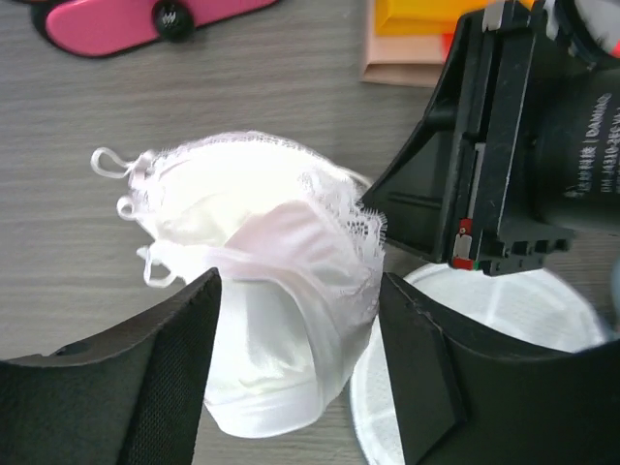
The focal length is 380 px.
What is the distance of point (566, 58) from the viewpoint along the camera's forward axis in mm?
135

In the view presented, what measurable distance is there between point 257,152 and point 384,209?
0.08m

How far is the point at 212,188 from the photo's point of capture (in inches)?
8.76

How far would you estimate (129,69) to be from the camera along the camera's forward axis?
30.6cm

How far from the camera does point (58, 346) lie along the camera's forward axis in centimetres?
27.8

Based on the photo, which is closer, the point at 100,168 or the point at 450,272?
the point at 450,272

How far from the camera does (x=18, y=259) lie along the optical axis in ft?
0.96

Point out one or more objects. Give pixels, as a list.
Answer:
- bra (262, 271)

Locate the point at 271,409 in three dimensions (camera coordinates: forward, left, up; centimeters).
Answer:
(16.3, 1.7, -7.5)

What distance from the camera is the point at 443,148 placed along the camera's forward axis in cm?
15.6

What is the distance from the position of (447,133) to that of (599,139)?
0.185 ft

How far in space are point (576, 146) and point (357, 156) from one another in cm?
17.1

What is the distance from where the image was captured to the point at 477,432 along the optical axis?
0.224 feet

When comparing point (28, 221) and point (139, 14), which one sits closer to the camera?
point (139, 14)

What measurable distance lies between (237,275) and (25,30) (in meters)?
0.33

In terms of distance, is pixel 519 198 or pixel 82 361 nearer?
pixel 82 361

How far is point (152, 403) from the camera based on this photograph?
0.264 ft

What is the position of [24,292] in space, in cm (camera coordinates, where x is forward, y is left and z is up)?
(28.7, 21.9, -4.4)
